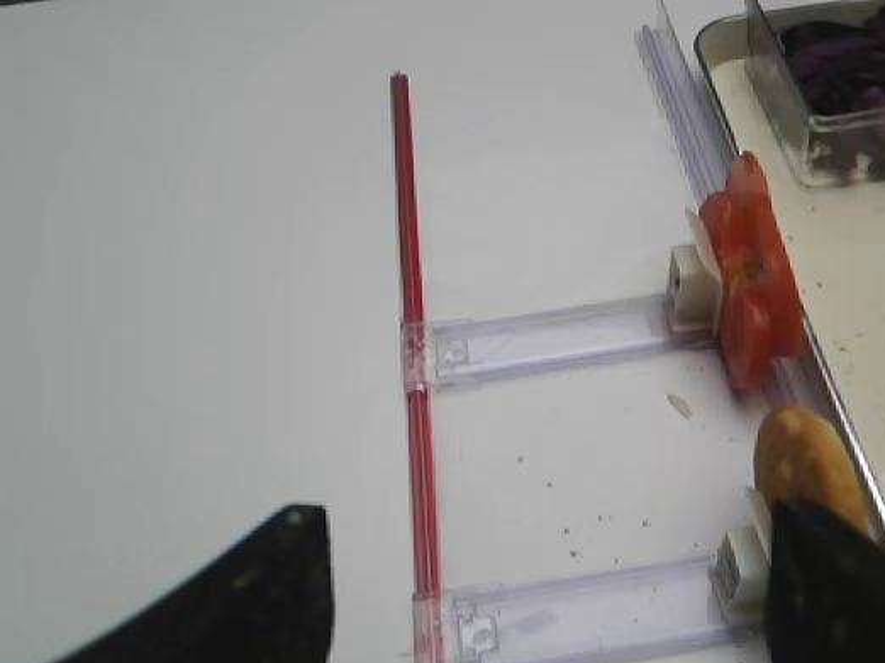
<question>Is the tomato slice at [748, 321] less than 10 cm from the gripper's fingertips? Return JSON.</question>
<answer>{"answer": false}</answer>
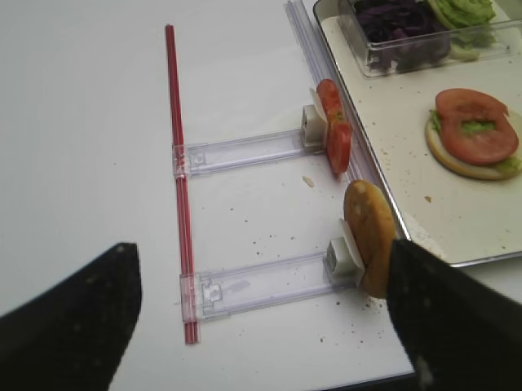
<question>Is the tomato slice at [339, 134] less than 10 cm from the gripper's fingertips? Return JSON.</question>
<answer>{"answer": false}</answer>
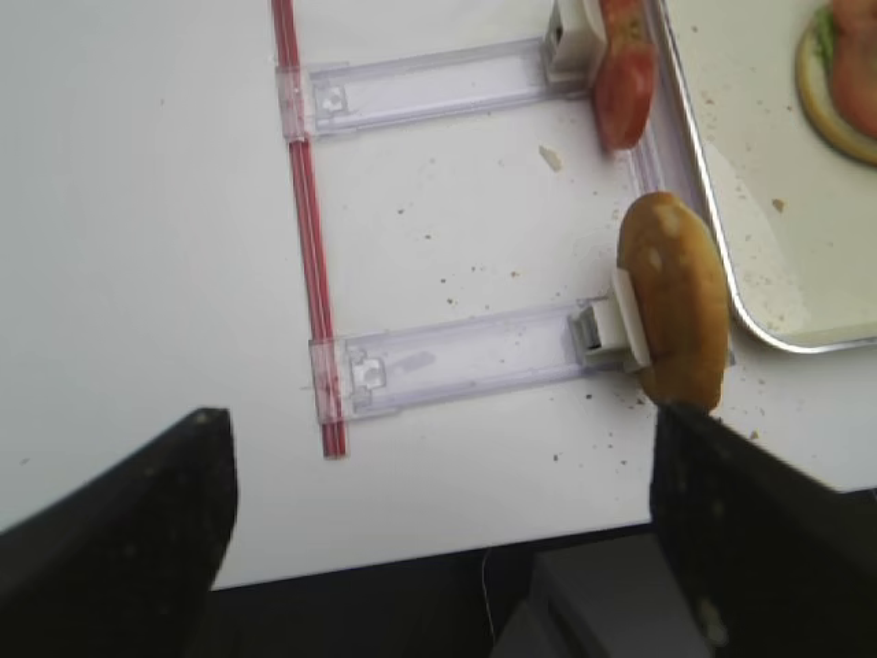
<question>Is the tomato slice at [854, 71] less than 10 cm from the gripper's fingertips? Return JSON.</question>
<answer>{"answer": false}</answer>
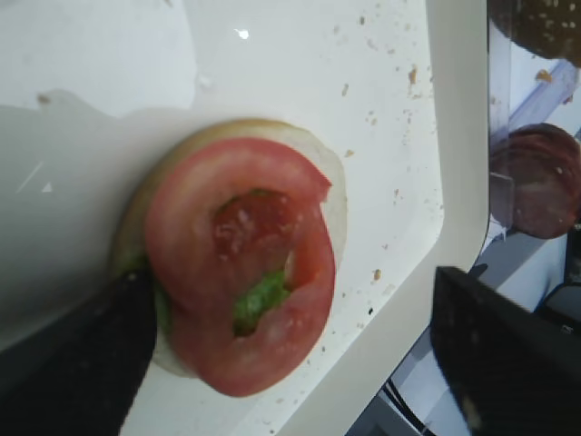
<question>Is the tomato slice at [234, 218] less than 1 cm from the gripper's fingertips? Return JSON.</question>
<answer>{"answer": false}</answer>
